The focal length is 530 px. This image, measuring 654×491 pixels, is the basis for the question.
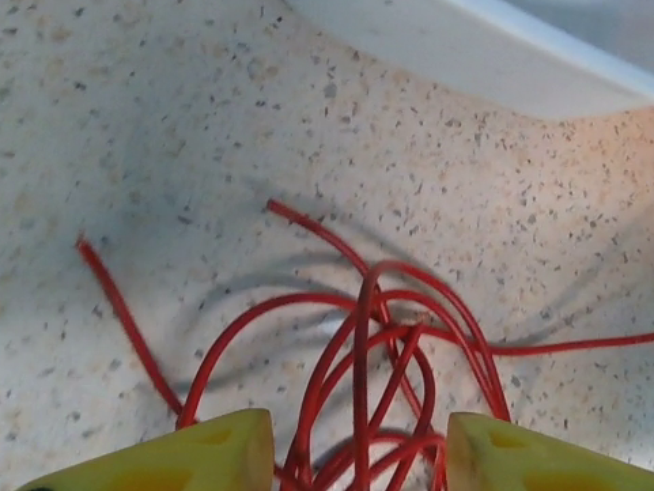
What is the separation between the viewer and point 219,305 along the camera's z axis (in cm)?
15.1

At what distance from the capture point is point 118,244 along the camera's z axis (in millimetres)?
142

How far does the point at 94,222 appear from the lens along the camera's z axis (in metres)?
0.141

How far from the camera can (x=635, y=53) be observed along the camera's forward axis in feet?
0.580

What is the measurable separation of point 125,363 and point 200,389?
0.84 inches

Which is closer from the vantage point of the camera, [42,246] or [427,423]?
[42,246]

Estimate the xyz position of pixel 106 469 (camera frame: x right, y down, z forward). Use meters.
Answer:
(-0.029, 0.029, 0.070)

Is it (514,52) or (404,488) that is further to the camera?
(404,488)

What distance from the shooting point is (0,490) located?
133 millimetres

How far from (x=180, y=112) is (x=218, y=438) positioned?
9.7 cm

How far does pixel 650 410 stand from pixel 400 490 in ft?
0.375

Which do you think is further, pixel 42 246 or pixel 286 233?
pixel 286 233

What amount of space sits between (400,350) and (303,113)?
0.079 m

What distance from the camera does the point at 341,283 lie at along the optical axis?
163 mm

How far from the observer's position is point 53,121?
137mm

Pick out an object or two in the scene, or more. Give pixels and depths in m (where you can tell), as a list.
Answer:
- red cable (366,355)
- white tray (488,42): 0.117 m

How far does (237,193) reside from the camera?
0.153 meters

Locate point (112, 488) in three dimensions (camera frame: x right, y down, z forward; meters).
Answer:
(-0.027, 0.031, 0.067)
